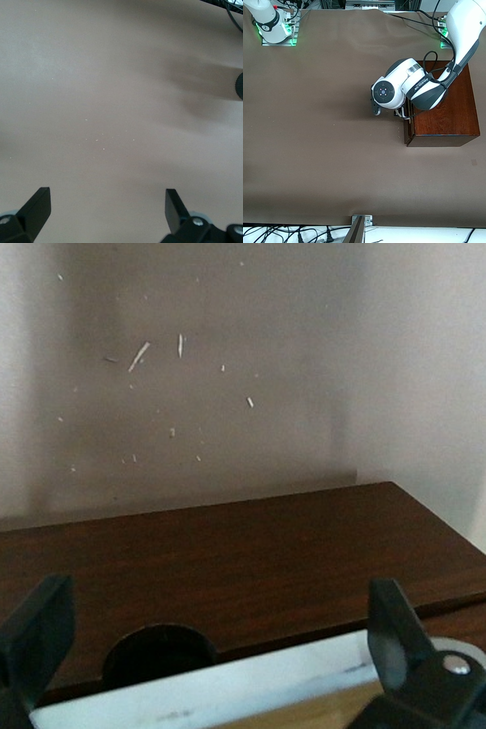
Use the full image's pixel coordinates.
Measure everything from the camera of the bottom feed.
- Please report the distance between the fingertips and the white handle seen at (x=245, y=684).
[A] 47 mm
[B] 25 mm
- B
